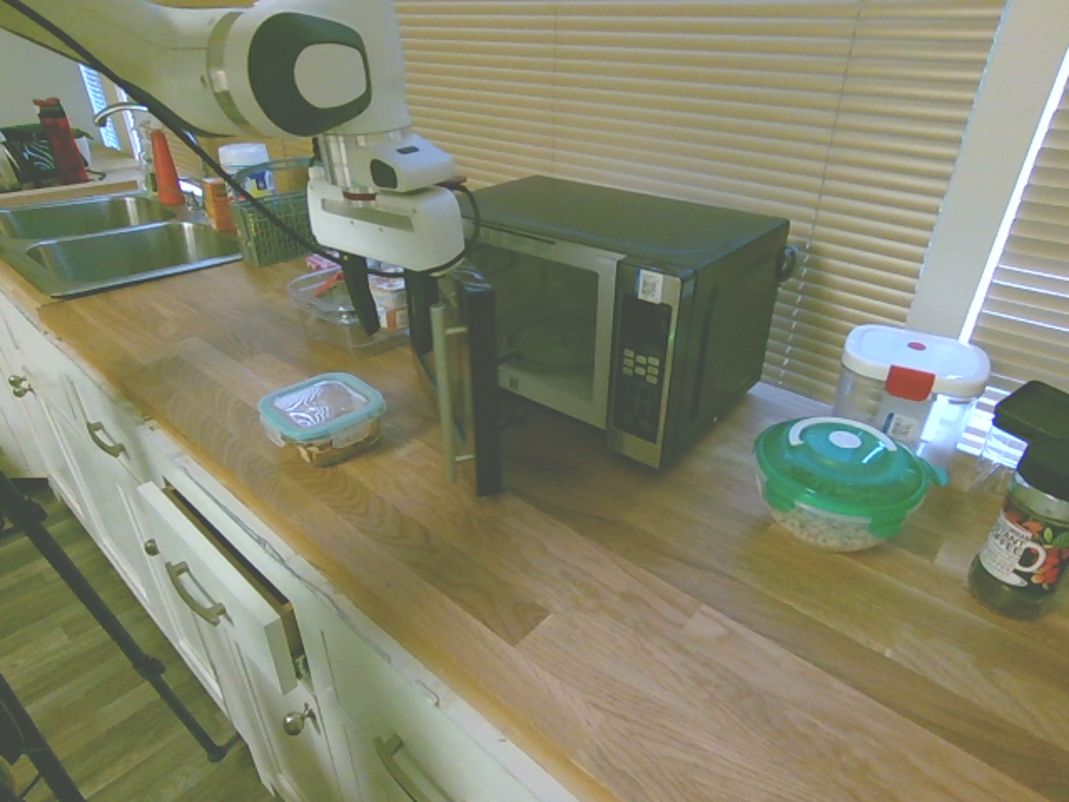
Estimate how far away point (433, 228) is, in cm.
58.5
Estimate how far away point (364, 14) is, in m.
0.534
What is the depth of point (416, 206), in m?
0.575
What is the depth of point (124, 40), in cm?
48.8
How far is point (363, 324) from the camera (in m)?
0.733
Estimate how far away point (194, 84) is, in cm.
50.2
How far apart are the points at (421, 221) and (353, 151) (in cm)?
8.5
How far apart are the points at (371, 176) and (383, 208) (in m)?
0.042
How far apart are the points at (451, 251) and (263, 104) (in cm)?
19.3
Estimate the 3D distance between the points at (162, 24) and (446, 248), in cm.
27.4
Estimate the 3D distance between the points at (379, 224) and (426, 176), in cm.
8.1
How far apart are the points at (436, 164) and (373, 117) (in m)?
0.066
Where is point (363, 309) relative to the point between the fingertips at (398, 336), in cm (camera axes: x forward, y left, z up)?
0.2, 3.9, 3.0
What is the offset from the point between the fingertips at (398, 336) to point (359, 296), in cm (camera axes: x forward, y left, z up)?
-0.7, 4.0, 4.3
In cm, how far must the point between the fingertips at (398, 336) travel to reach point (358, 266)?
8.5
